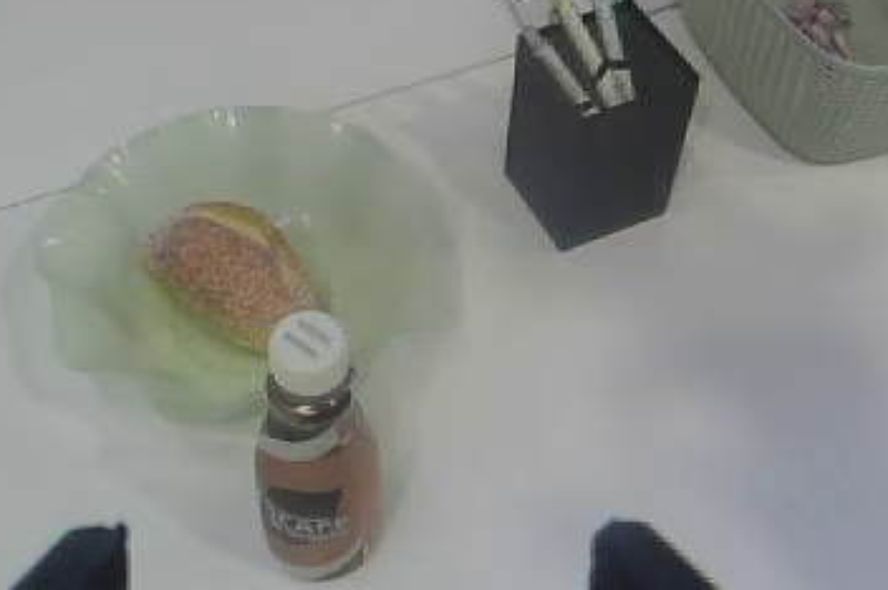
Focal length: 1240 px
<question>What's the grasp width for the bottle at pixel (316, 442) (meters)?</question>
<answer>0.050</answer>
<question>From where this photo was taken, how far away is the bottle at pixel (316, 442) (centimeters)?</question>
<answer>51.3</answer>
